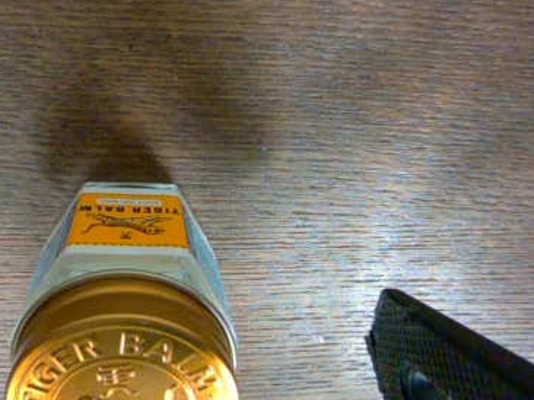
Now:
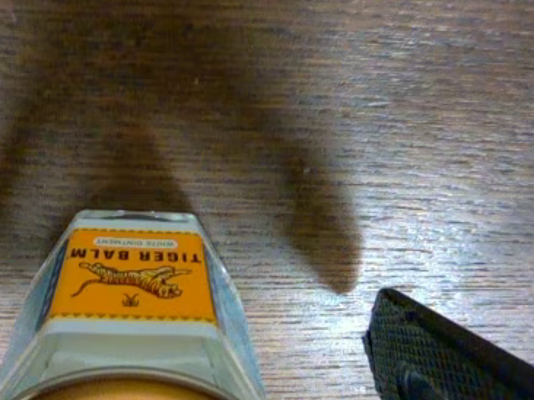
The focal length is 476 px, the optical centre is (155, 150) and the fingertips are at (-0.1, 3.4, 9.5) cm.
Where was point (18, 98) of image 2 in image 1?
[38, 92]
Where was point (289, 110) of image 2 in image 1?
[248, 100]
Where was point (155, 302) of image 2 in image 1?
[144, 236]
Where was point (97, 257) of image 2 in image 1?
[99, 210]
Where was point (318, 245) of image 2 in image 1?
[277, 211]
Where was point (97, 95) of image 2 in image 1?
[99, 90]
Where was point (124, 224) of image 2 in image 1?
[121, 190]
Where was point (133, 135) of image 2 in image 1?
[127, 121]
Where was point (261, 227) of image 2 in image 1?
[230, 195]
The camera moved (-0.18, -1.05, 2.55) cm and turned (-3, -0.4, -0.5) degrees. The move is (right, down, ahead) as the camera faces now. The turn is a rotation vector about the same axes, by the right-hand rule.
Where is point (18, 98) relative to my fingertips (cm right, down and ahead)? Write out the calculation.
Match in image 1: (38, 92)
Lens distortion: small
Corrected for the turn = (38, 92) rotated by (3, 0.4, 0.5) degrees = (41, 66)
Parallax in y = 66 − 98 = -32 px
Pixels from centre = 66 − 150 = -84 px
Depth = (focal length × move down − pixels from centre × move ahead) / parallax = (476 × (-1.05) − (-84) × 2.55) / (-32) = (-499.8 − (-214.2)) / (-32) = -285.6 / (-32) = 8.9 cm
Right of the camera = (x − centre x) × depth / focal length = (18 − 155) × 8.9 / 476 = -2.6 cm
Down from the camera = (y − centre y) × depth / focal length = (98 − 150) × 8.9 / 476 = -1.0 cm
From the fingertips = (right, down, depth) − fingertips = (-2.6, -1.0, 8.9) − (-0.1, 3.4, 9.5) = (-2.5, -4.4, -0.6) cm
Would the fingertips close on that exact spot? no
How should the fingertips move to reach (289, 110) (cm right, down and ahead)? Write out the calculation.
Match in image 1: (248, 100)
Lens distortion: small
Corrected for the turn = (248, 100) rotated by (3, 0.4, 0.5) degrees = (253, 75)
Parallax in x = 253 − 289 = -36 px
Pixels from centre = 253 − 155 = 98 px
Depth = (focal length × move right − pixels from centre × move ahead) / parallax = (476 × (-0.18) − 98 × 2.55) / (-36) = (-85.68 − 249.9) / (-36) = -335.58 / (-36) = 9.3 cm
Right of the camera = (x − centre x) × depth / focal length = (289 − 155) × 9.3 / 476 = 2.6 cm
Down from the camera = (y − centre y) × depth / focal length = (110 − 150) × 9.3 / 476 = -0.8 cm
From the fingertips = (right, down, depth) − fingertips = (2.6, -0.8, 9.3) − (-0.1, 3.4, 9.5) = (2.7, -4.2, -0.2) cm
Would the fingertips close on that exact spot? no
